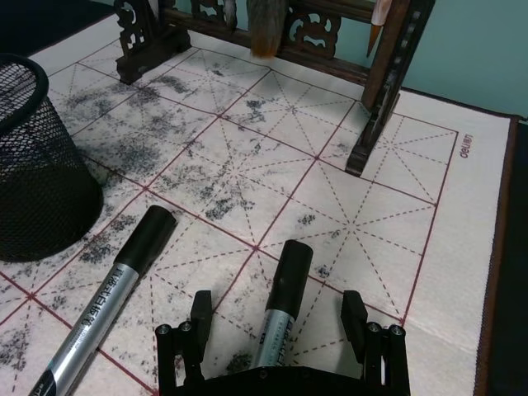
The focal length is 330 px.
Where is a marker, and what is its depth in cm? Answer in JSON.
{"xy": [145, 243], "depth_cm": 20.4}
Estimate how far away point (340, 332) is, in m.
0.186
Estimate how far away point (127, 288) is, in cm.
19.0
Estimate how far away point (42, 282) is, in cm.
20.1
